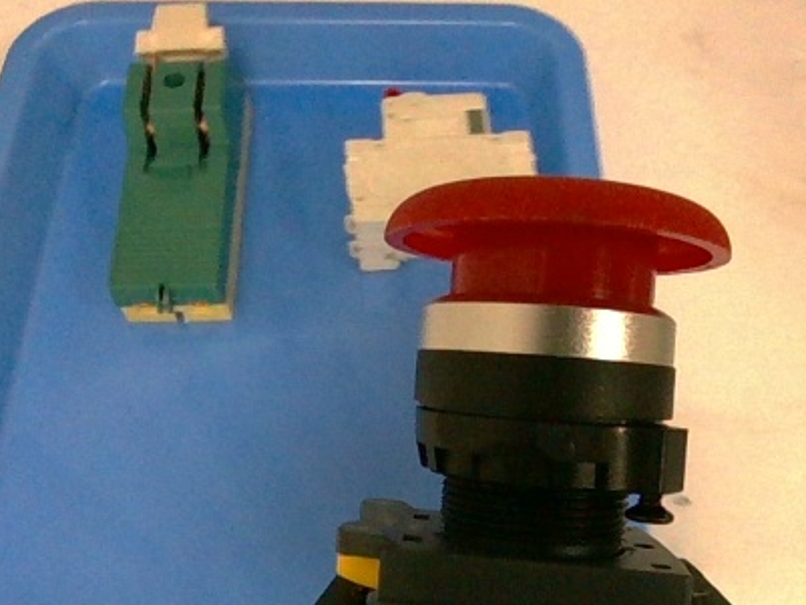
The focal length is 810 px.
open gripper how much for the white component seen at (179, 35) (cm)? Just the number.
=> 3.5
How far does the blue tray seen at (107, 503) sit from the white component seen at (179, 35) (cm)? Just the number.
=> 19.5
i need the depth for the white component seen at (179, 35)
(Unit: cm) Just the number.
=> 33.3
